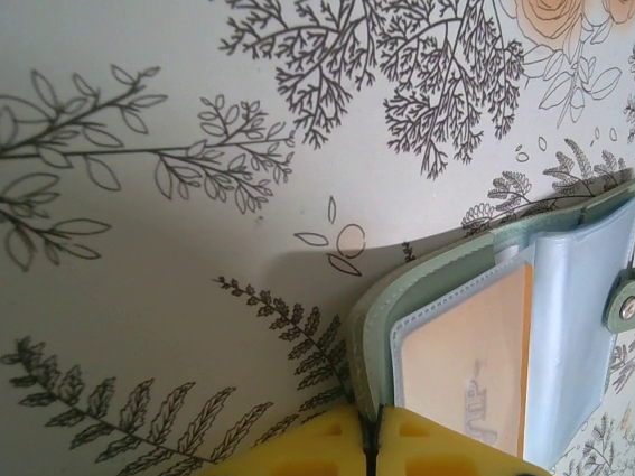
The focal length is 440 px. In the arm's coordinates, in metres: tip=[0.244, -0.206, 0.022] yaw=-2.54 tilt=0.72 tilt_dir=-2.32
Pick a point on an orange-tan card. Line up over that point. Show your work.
Orange-tan card: at (465, 357)
Spot straight below the gripper: (343, 409)
Error right in the picture ≈ 0.029 m
Error up in the picture ≈ 0.007 m
Picture right, in the arm's axes = (cos(yaw), sin(yaw)) = (cos(-2.54), sin(-2.54)) = (-0.824, -0.566)
Picture up, in the arm's axes = (-sin(yaw), cos(yaw)) = (0.566, -0.824)
Move = error right × picture right + error up × picture up = 0.029 × (-0.824, -0.566) + 0.007 × (0.566, -0.824) = (-0.020, -0.022) m
Target = tip + move = (0.244, -0.206) + (-0.020, -0.022) = (0.224, -0.228) m
Length of the move = √((-0.020)² + (-0.022)²) = 0.030 m
Lined up already (within 0.02 m)? 0.030 ≥ 0.02, so no
